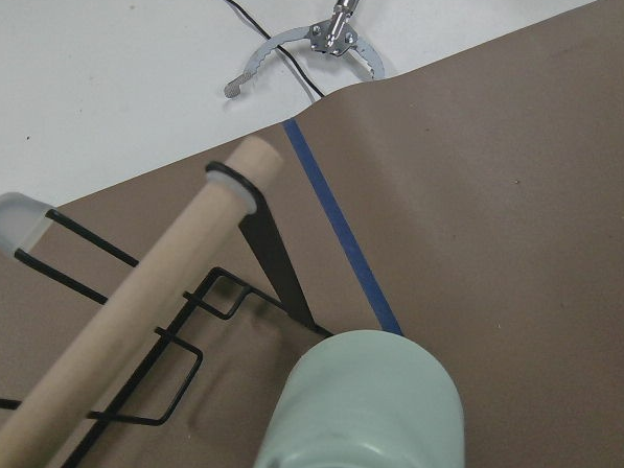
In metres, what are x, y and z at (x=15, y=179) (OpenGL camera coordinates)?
(-0.297, 0.055, -0.484)

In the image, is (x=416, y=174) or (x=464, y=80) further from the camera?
(x=464, y=80)

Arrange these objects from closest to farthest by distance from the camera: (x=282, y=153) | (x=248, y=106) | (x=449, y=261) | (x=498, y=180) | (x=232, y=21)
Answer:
(x=449, y=261) → (x=498, y=180) → (x=282, y=153) → (x=248, y=106) → (x=232, y=21)

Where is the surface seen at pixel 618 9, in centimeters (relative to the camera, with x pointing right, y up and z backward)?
(23.7, 17.4, -37.7)

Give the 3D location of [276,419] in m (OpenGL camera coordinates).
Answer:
(-0.012, -0.062, -0.163)

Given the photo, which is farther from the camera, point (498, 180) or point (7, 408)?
point (498, 180)

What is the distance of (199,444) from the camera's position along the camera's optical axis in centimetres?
27.0

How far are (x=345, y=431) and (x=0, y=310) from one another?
10.86 inches

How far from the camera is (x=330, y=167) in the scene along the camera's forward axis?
33.9cm

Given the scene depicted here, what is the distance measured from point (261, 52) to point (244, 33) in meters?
0.050

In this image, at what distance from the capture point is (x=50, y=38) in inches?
22.12

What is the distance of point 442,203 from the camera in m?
0.322

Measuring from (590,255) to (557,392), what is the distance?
8.8 cm

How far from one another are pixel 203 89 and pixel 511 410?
0.416 m

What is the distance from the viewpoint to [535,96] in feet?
1.151

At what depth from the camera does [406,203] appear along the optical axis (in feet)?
1.060

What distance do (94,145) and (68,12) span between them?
0.675 ft

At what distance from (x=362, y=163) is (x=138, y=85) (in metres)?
0.309

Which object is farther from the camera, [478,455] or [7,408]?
[7,408]

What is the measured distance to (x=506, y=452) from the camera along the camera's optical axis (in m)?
0.259

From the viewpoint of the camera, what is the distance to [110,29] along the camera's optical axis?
0.560m

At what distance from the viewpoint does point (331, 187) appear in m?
0.333

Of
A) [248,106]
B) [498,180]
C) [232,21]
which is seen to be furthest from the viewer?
[232,21]
